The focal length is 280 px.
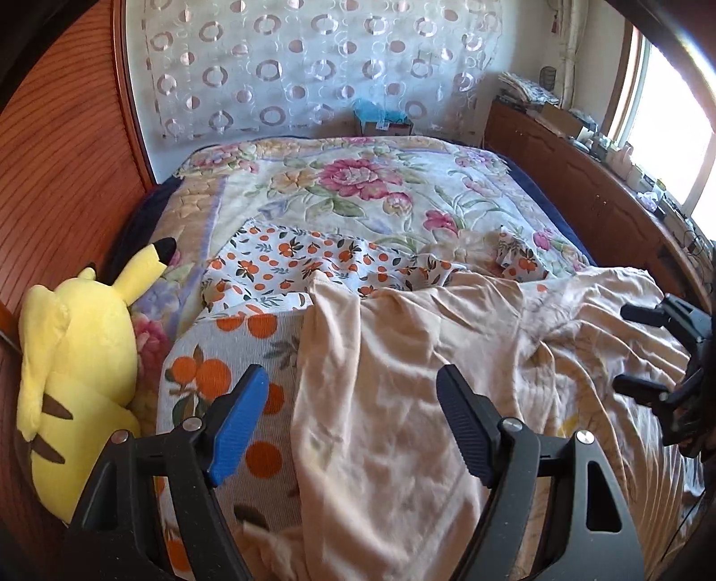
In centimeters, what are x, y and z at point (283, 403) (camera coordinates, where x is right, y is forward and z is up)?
(-3.7, 14.2, -5.7)

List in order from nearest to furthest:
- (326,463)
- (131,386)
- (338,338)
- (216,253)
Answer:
(326,463) → (338,338) → (131,386) → (216,253)

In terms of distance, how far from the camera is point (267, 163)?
82.4cm

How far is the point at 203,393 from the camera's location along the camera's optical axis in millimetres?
139

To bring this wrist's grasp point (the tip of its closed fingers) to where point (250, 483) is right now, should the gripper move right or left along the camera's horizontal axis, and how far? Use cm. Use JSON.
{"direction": "left", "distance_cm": 5.1}

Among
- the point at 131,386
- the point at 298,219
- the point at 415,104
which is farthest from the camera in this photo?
the point at 415,104

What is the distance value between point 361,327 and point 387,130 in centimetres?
157.0

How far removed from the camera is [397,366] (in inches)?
5.86

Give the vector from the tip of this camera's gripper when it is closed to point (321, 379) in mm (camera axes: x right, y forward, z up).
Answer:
(-16, 12, -7)

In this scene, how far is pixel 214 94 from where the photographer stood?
1116 mm

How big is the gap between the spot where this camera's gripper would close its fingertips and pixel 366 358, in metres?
0.024

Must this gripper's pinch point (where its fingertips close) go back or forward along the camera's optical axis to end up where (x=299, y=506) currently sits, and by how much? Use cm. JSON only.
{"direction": "back", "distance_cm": 2.3}

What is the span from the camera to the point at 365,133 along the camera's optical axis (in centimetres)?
136.0

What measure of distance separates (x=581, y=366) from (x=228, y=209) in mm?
701

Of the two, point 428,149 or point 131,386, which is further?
point 428,149

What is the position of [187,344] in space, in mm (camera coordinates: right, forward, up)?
(-106, 156, -29)

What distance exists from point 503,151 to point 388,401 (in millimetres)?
2026

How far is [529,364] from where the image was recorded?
0.499 ft

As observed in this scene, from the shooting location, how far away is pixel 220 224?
545mm

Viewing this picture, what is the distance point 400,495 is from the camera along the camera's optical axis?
0.101 meters

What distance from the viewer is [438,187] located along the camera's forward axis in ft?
2.617

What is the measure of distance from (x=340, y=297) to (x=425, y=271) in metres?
0.372

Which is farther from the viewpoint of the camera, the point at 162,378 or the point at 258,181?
the point at 258,181

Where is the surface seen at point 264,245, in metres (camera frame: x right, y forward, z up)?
(-0.183, 0.560, 0.116)

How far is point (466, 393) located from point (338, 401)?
0.071 m

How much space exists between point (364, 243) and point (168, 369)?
19.50 inches

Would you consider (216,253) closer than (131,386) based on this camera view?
No
